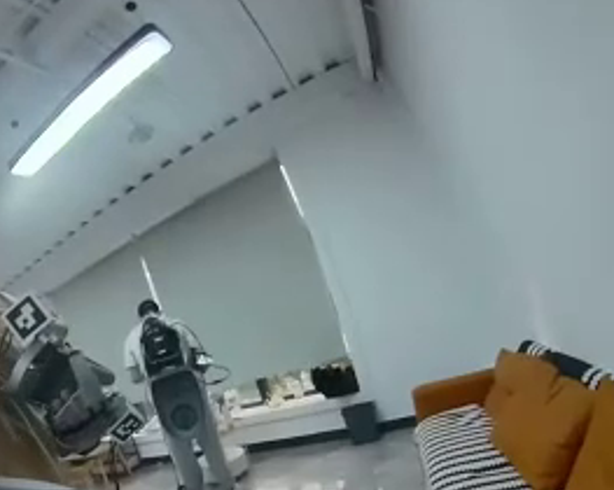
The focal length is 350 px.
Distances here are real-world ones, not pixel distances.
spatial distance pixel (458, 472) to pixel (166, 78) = 284 centimeters
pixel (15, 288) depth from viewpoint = 404 centimeters
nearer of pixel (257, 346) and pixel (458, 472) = pixel (458, 472)
